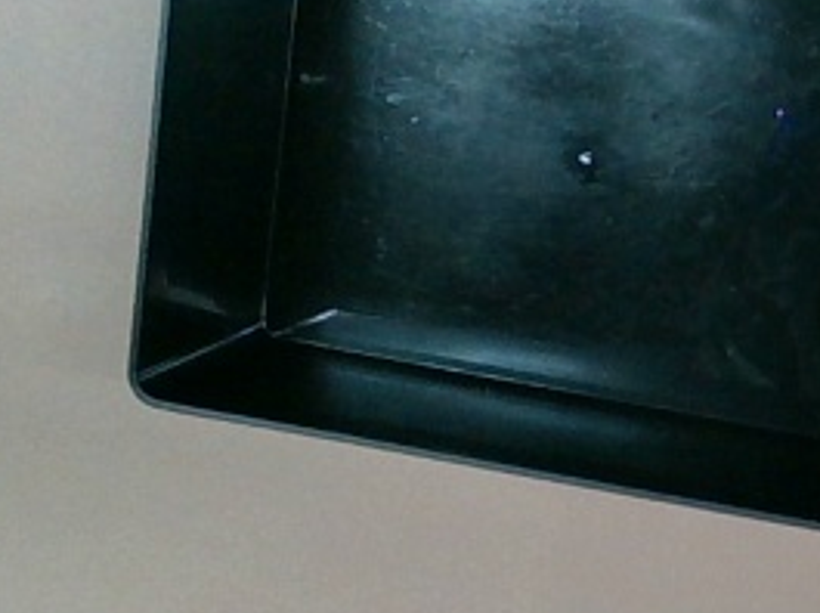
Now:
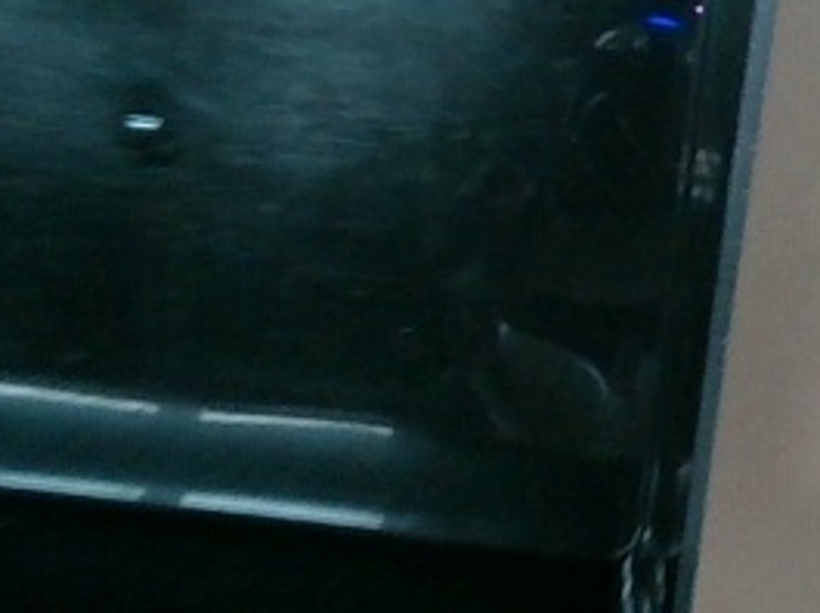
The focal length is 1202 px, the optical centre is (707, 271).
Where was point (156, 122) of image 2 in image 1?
[594, 158]
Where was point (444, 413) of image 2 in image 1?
[750, 343]
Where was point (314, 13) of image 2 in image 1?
[694, 98]
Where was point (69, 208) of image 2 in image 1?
[540, 206]
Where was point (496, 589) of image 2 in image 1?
[778, 452]
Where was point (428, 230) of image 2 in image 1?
[750, 228]
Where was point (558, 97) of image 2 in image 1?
out of view
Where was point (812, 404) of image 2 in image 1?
out of view
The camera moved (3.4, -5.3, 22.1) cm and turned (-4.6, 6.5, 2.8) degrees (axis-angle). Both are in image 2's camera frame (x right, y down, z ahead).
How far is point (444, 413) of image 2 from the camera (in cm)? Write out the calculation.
Same point in image 1: (750, 343)
Lens distortion: small
Without the rotation = (750, 343) rotated by (4.6, -6.5, -2.8) degrees = (615, 248)
Parallax in x = 615 − 444 = 171 px
Pixels from centre = 615 − 707 = -92 px
Depth = (focal length × move right − pixels from centre × move ahead) ÷ parallax = (1202 × 3.4 − (-92) × 22.1) ÷ 171 = (4086.8 − (-2033.2)) ÷ 171 = 6120 ÷ 171 = 35.8 cm
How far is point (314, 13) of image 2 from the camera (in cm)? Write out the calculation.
Same point in image 1: (694, 98)
Lens distortion: small
Without the rotation = (694, 98) rotated by (4.6, -6.5, -2.8) degrees = (545, 0)
Parallax in x = 545 − 314 = 231 px
Pixels from centre = 545 − 707 = -162 px
Depth = (focal length × move right − pixels from centre × move ahead) ÷ parallax = (1202 × 3.4 − (-162) × 22.1) ÷ 231 = (4086.8 − (-3580.2)) ÷ 231 = 7667 ÷ 231 = 33.2 cm
